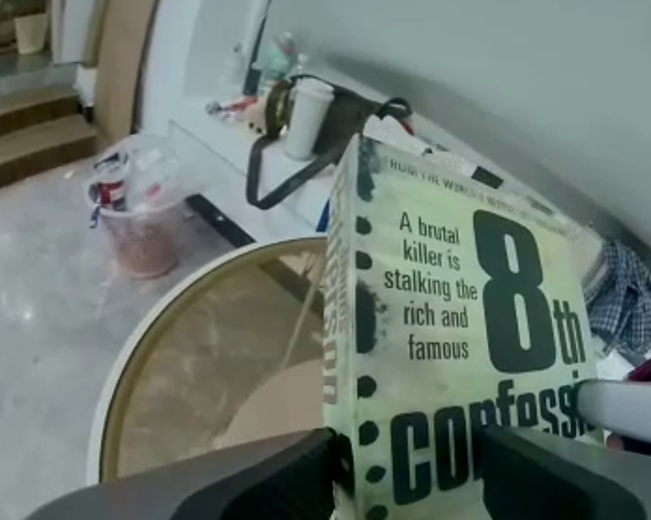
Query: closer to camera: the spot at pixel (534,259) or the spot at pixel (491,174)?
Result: the spot at pixel (534,259)
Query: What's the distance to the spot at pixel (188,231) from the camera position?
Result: 1020 millimeters
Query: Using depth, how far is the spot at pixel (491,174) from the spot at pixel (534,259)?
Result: 632 millimeters
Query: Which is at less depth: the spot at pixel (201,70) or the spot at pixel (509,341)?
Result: the spot at pixel (509,341)
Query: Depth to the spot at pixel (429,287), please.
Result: 93 millimeters
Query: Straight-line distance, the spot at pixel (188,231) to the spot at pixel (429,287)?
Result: 1073 millimeters
